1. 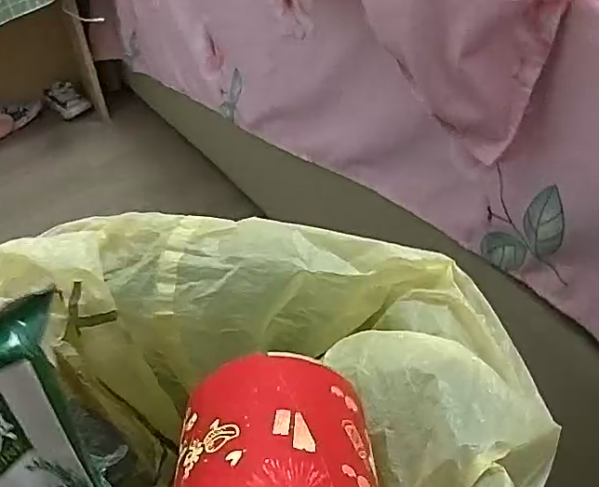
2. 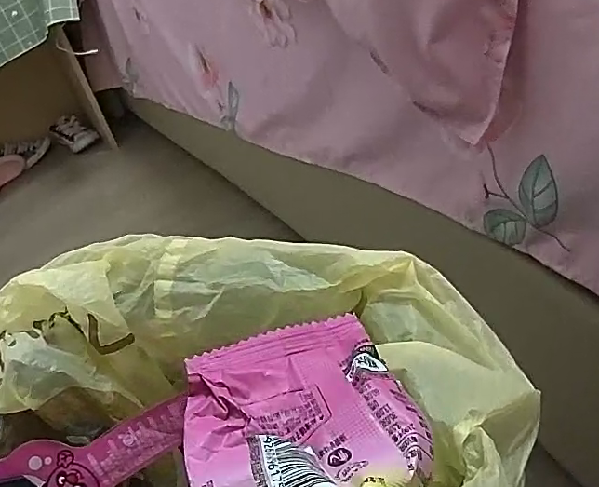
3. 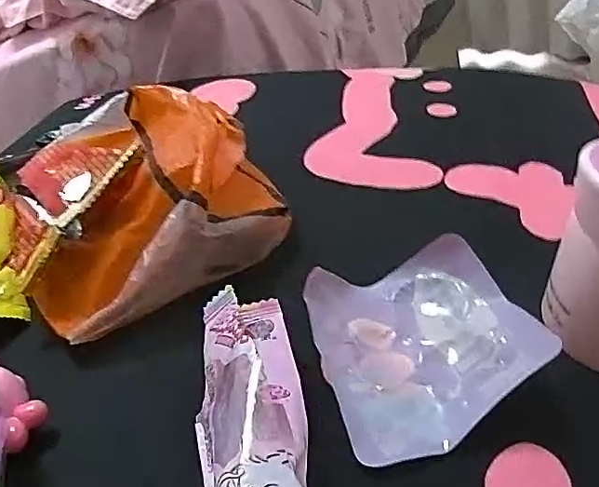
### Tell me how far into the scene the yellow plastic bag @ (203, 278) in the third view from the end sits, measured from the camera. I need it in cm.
I'd estimate 21.6 centimetres.

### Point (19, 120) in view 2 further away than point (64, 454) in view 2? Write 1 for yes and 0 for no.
1

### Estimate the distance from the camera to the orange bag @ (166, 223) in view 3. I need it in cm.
That's 21.1 centimetres.

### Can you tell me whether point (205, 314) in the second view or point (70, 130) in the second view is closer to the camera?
That's point (205, 314) in the second view.

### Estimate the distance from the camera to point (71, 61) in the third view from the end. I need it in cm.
Approximately 165.0 centimetres.

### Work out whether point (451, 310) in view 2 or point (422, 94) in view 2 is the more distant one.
I think point (422, 94) in view 2.

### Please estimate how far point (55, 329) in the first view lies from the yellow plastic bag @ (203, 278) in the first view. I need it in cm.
6.5 centimetres

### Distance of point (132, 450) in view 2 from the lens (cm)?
It's 20.5 centimetres away.

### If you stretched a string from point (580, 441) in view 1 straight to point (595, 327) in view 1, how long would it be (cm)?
Somewhere around 12.1 centimetres.

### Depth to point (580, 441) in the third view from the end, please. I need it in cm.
The depth is 45.9 centimetres.

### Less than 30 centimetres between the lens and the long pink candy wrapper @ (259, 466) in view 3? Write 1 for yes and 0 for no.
1

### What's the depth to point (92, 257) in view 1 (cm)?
23.2 centimetres, roughly.

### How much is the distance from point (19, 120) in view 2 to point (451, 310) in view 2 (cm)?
Roughly 177.6 centimetres in a straight line.

